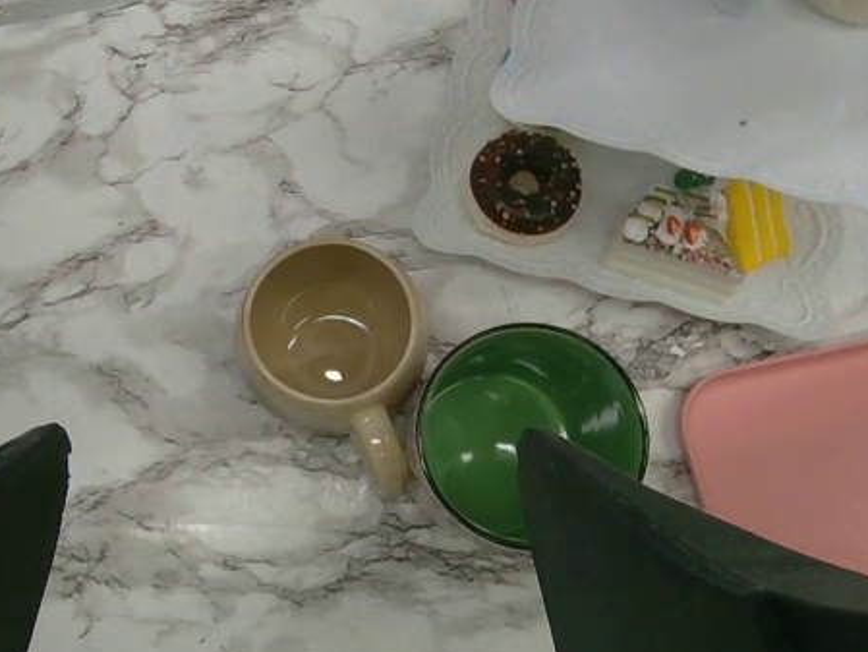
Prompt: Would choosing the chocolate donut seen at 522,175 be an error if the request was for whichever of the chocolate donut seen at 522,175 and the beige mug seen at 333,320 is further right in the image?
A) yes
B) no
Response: B)

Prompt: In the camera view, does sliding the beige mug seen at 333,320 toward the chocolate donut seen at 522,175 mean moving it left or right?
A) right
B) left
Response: A)

